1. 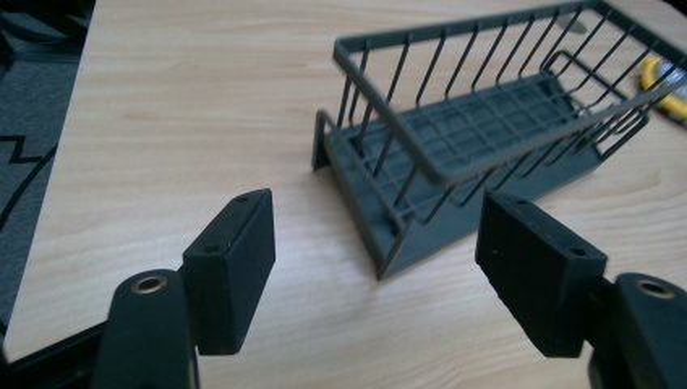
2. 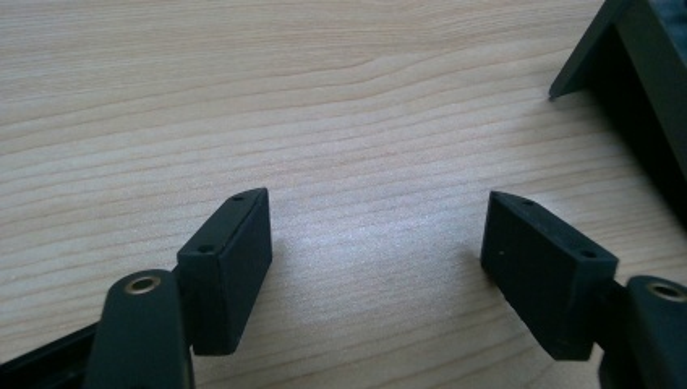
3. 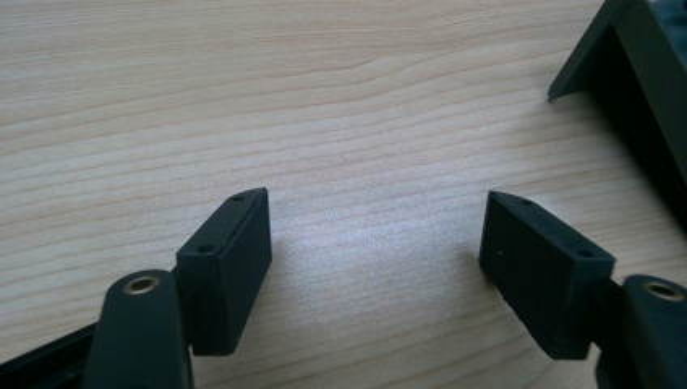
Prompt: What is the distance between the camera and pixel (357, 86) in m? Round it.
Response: Around 0.14m.

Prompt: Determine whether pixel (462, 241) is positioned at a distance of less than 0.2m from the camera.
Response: Yes.

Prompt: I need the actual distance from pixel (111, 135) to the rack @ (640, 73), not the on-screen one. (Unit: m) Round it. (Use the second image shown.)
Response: Around 0.18m.

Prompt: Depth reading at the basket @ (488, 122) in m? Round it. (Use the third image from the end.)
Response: Around 0.26m.

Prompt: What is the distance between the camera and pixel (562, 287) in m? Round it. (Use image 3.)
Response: Around 0.06m.

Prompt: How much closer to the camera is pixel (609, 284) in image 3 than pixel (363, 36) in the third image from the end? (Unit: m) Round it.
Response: 0.12m.

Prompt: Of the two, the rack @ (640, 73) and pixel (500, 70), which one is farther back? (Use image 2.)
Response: Pixel (500, 70).

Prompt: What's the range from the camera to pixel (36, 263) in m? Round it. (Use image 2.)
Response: Around 0.11m.

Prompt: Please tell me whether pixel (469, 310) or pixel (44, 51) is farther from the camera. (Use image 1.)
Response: Pixel (44, 51).

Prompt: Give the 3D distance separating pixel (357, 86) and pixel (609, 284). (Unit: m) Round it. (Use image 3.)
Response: Around 0.11m.

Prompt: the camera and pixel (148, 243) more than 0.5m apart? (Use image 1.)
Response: No.

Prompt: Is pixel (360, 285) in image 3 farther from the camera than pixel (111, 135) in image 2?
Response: No.

